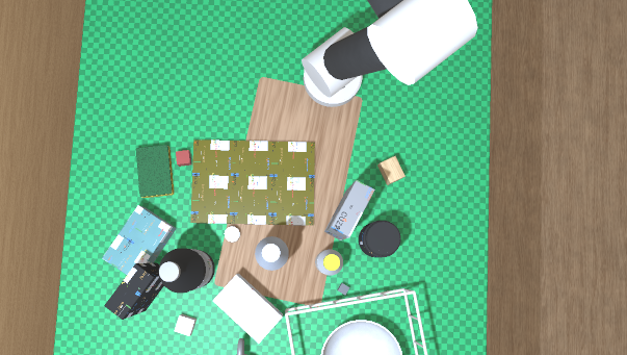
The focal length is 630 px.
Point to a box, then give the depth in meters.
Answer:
(247, 308), 1.160 meters

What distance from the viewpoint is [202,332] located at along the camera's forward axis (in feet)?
4.014

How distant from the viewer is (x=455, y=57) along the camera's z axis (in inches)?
52.00

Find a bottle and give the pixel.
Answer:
(186, 270)

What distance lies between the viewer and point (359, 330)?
48.20 inches

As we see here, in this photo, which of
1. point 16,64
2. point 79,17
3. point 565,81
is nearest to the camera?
point 16,64

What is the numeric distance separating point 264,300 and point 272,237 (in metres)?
0.136

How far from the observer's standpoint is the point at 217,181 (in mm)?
1253

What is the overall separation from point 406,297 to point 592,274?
121.6 centimetres

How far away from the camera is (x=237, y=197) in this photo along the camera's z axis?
125.1 centimetres

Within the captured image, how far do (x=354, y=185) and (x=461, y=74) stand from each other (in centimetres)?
39.2

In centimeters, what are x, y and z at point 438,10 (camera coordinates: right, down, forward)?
(14.5, -19.3, 74.6)

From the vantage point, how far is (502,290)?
2.166 meters

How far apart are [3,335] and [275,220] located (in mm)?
581

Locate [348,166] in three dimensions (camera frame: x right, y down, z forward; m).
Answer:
(0.071, -0.023, 1.280)

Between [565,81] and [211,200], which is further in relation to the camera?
[565,81]

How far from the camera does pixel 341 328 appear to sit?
1.200 metres

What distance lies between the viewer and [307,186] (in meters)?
1.261

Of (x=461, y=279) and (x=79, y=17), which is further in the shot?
(x=79, y=17)
